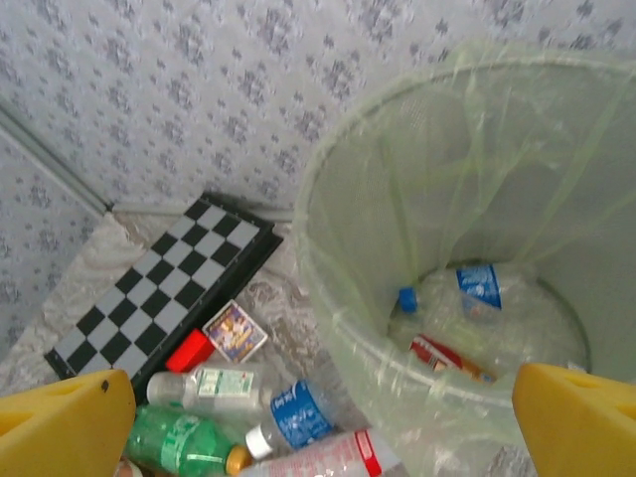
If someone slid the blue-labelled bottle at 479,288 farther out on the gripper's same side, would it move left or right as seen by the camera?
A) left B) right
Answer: B
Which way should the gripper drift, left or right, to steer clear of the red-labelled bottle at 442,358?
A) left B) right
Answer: A
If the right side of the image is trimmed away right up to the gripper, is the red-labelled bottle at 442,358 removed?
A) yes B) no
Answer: A
